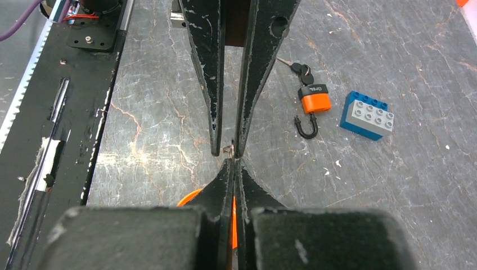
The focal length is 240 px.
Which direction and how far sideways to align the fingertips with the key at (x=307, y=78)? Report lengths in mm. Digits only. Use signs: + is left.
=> -119
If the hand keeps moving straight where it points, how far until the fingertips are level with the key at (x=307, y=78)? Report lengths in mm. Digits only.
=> 249
